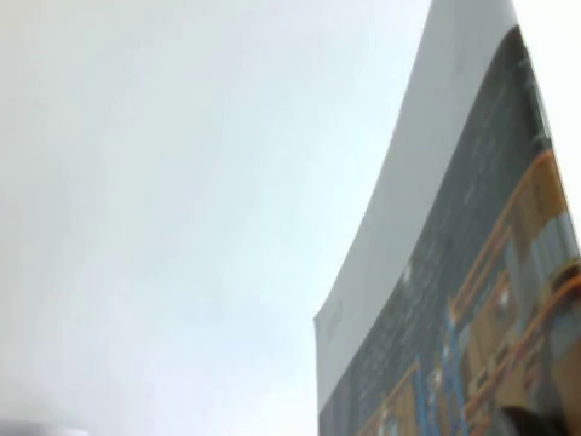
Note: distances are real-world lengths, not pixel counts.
- distance the spot at column 93, row 138 to the spot at column 263, row 414: 23.6 cm
- the spot at column 82, row 248 range from camera: 43.3 cm
- dist the spot at column 82, row 248 to the spot at column 282, row 235: 12.4 cm
- distance between the spot at column 128, row 74 and the spot at column 213, row 361: 20.5 cm
